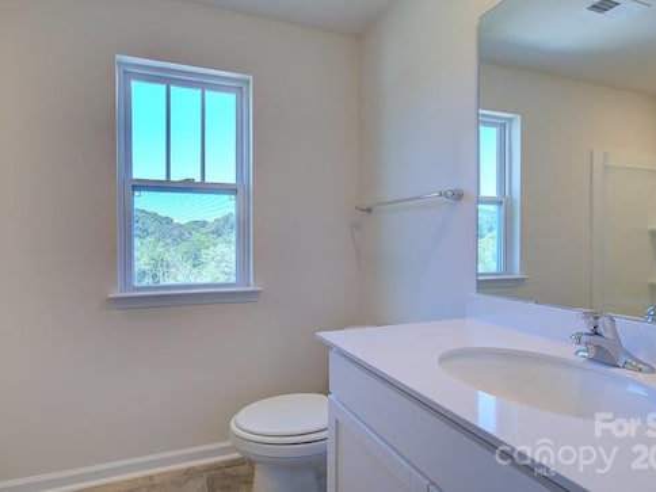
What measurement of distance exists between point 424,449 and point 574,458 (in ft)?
0.94

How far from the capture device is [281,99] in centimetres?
198

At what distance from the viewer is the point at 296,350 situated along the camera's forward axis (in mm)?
2041

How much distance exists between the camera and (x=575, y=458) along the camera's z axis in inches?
20.8

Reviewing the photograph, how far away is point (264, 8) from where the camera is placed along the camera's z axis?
6.10 ft

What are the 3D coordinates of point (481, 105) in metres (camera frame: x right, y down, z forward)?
(0.54, -0.50, 1.39)

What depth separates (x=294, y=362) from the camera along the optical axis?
204 centimetres

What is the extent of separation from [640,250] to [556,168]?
1.09 feet

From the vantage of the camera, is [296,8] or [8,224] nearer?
[8,224]

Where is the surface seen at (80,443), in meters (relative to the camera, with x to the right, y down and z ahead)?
(-1.10, 0.88, 1.61)

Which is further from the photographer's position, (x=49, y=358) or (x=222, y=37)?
(x=222, y=37)

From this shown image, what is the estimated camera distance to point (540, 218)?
1.24 metres

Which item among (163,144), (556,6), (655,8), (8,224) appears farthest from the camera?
(163,144)

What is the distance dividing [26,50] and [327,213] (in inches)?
60.4

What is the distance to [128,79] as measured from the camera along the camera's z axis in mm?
1740

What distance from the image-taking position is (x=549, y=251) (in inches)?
47.7

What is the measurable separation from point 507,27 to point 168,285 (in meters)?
1.73

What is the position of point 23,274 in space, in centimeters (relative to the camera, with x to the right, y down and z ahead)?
(-129, 12, 152)

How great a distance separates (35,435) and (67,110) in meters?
1.41

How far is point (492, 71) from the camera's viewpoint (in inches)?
53.8

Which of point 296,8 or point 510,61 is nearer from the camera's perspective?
point 510,61

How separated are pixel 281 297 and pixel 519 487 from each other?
1.52 meters

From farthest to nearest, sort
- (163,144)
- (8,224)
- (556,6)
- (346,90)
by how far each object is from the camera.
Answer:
(346,90), (163,144), (8,224), (556,6)
